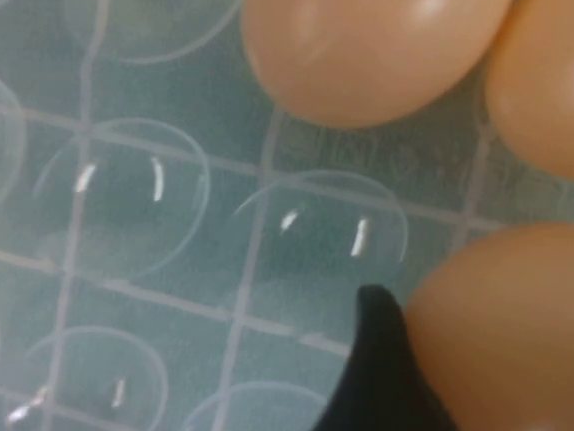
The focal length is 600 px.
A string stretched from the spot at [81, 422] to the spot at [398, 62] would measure 13.4 cm.
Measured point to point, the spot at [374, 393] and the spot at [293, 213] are 7.6 cm apart.
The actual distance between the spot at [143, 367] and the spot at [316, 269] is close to 5.7 cm.
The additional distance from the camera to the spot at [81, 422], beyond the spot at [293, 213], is 2.5 cm.
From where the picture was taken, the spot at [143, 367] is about 16.6 cm away.
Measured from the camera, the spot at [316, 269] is 15.0 cm away.
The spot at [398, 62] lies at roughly 10.5 cm from the camera.
